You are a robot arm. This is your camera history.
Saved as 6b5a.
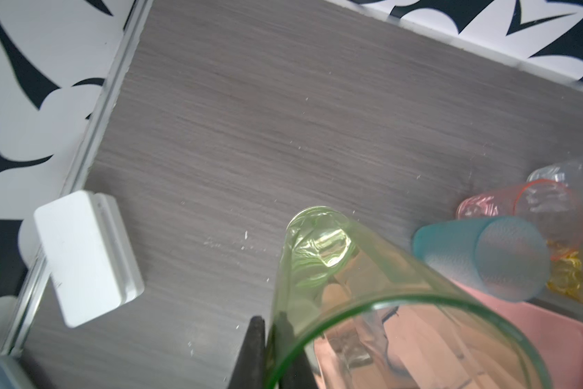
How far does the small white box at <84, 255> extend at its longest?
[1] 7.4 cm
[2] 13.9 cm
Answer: 2
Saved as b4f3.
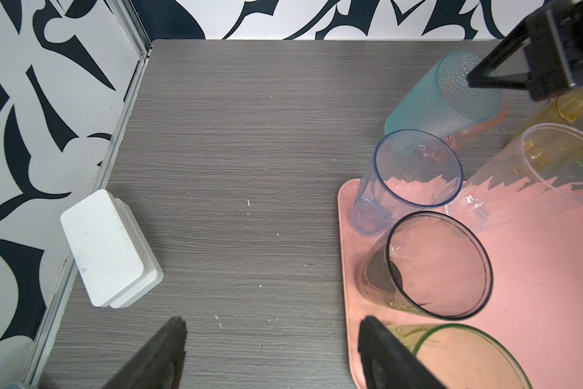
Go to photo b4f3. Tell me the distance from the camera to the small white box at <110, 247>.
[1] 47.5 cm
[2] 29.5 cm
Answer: 2
